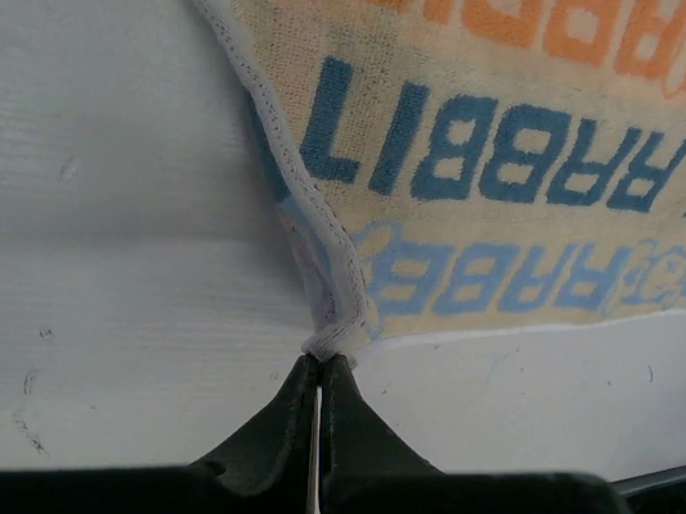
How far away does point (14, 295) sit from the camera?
164 mm

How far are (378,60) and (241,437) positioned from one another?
0.420 ft

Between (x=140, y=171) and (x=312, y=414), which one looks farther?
(x=140, y=171)

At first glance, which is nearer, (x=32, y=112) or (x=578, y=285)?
(x=32, y=112)

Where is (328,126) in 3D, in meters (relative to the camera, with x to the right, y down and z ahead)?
(-0.005, -0.044, 0.172)

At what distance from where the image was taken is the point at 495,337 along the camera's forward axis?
0.893 feet

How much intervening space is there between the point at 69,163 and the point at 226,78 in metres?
0.053

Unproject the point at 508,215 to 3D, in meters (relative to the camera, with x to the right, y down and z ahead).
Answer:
(0.075, -0.018, 0.224)

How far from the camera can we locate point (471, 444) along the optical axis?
0.320 meters

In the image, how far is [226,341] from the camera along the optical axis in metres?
0.205

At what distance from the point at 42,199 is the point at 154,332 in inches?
2.46

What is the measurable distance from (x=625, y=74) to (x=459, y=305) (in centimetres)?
12.2

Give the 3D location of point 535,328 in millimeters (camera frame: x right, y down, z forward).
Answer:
(109, 41, 280)

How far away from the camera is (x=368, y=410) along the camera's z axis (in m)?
0.098

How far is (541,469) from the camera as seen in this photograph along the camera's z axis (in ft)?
1.246

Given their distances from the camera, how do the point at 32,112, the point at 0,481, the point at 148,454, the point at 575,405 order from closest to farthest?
the point at 0,481 → the point at 32,112 → the point at 148,454 → the point at 575,405

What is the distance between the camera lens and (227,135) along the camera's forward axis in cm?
16.4

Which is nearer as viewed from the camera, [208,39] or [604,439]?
[208,39]

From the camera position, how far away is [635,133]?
22.7 cm

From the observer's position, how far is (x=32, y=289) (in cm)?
16.5

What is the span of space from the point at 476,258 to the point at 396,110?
8.6 cm

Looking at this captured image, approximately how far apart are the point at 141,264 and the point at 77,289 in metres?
0.022

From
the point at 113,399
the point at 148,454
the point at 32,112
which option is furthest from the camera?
the point at 148,454
